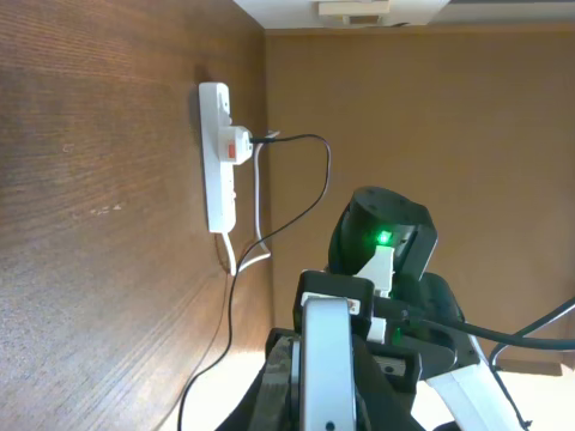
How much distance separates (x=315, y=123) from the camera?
0.897 meters

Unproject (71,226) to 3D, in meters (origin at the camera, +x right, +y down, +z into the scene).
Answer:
(-0.153, 0.008, 0.291)

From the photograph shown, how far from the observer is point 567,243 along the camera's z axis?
0.865 m

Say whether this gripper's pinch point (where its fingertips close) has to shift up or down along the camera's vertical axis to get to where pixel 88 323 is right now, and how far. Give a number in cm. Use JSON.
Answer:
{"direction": "down", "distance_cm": 4.9}

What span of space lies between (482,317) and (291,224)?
1.773 ft

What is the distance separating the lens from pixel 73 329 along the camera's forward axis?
0.968ft

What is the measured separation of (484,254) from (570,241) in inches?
7.99

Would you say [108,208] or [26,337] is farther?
[108,208]

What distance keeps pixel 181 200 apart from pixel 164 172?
50mm

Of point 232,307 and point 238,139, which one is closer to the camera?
point 238,139

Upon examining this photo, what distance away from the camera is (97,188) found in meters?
0.318

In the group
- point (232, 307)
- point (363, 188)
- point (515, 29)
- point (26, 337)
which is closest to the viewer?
point (26, 337)

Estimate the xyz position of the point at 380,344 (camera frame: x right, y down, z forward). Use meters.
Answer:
(0.060, 0.083, 0.247)

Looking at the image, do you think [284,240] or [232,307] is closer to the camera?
[232,307]

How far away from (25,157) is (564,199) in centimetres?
99.6

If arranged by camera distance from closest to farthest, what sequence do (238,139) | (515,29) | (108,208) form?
(108,208) → (238,139) → (515,29)

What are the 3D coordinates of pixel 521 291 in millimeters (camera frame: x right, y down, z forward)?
(583, 190, 913)

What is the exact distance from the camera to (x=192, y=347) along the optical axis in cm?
50.9

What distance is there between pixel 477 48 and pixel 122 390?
0.876m

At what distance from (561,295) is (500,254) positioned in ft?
0.631

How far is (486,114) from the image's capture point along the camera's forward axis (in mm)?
826

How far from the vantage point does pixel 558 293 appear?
89.9 centimetres

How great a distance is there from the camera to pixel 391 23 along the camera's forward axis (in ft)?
2.579

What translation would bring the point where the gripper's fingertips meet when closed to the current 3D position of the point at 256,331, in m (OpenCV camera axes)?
(-0.072, 0.216, 0.757)

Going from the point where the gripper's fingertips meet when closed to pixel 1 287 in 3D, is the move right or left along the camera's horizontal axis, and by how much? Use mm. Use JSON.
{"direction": "left", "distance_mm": 170}

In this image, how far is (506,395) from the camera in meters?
0.359

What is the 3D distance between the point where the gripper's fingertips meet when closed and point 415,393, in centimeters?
19.6
